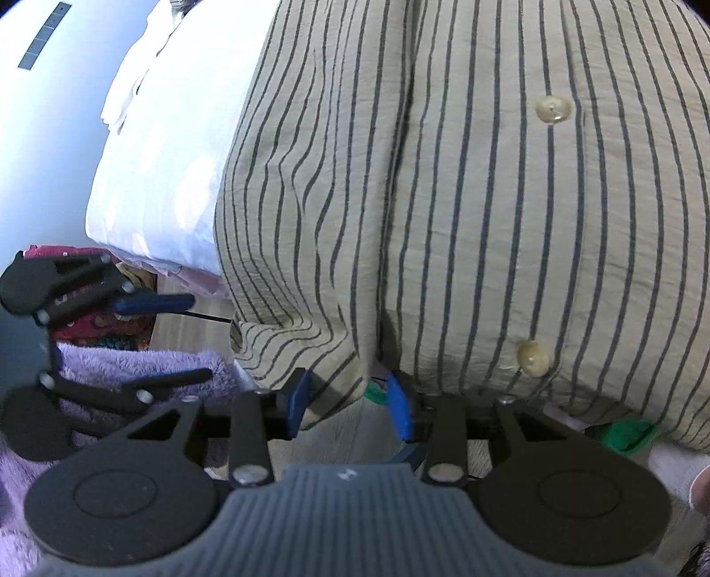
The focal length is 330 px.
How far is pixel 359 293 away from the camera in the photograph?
141 millimetres

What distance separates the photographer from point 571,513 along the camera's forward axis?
0.037 metres

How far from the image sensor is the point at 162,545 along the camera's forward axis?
0.106 feet

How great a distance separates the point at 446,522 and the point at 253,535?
29mm

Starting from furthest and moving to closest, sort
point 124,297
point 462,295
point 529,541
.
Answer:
point 124,297 > point 462,295 > point 529,541

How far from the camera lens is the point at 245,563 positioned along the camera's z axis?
0.107ft

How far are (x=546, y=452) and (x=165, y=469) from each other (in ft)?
0.249

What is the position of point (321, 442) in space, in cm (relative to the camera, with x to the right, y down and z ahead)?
(-7.1, 35.6, 76.9)

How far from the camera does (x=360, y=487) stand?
0.050m

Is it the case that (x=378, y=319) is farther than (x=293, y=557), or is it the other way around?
(x=378, y=319)

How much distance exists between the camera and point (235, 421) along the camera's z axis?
0.074 metres

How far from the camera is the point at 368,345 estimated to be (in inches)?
5.53

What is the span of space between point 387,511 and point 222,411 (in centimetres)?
5.9

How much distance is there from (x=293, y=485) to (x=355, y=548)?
0.018 meters

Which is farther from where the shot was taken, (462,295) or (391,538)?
(462,295)

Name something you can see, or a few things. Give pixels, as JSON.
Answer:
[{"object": "sheet", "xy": [168, 168]}, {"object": "shirt", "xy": [443, 177]}, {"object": "purple fleece", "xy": [147, 368]}]

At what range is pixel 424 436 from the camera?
87 mm

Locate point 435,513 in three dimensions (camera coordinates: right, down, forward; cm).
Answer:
(1.3, 3.4, 4.3)
